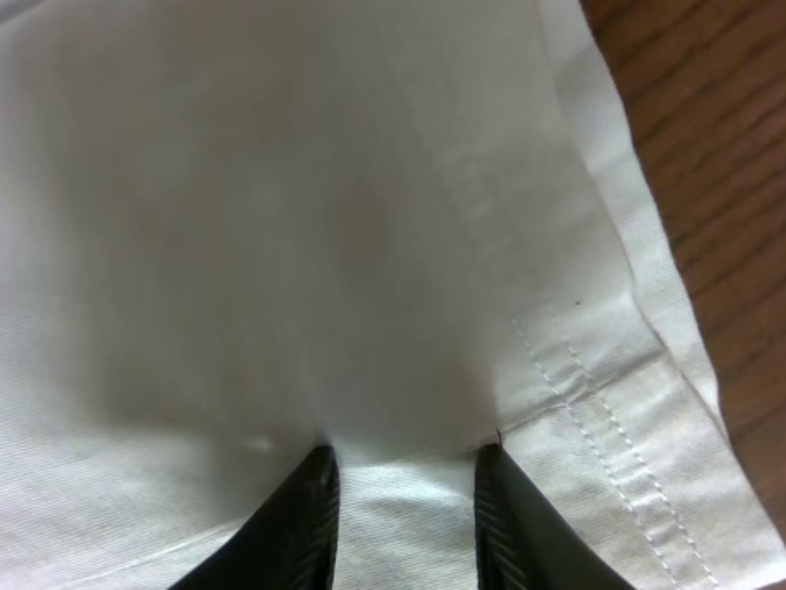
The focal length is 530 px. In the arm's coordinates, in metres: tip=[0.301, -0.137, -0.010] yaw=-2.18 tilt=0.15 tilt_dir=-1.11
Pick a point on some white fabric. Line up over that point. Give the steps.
White fabric: at (256, 243)
Going straight down, the gripper lands at: (404, 480)
Gap right in the picture ≈ -0.023 m
Gap up in the picture ≈ 0.044 m
Picture right, in the arm's axes = (cos(yaw), sin(yaw)) = (cos(-2.18), sin(-2.18)) = (-0.572, -0.820)
Picture up, in the arm's axes = (-sin(yaw), cos(yaw)) = (0.820, -0.572)
Move = gap right × picture right + gap up × picture up = -0.023 × (-0.572, -0.820) + 0.044 × (0.820, -0.572) = (0.049, -0.006) m
Goal = tip + move = (0.301, -0.137) + (0.049, -0.006) = (0.350, -0.143) m
Distance to move = √(0.049² + (-0.006)²) = 0.049 m
Lined up before moving (within 0.02 m)? 0.049 ≥ 0.02, so no
